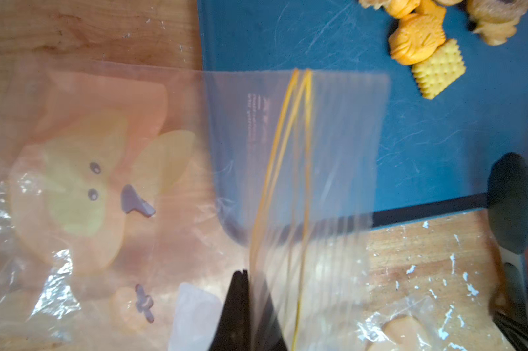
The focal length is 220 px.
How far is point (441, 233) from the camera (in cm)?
22.3
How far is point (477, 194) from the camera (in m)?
0.222
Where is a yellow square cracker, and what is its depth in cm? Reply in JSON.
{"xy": [436, 72], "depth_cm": 19.1}
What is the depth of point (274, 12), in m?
0.168
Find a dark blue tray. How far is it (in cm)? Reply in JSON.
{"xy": [281, 18], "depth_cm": 16.9}
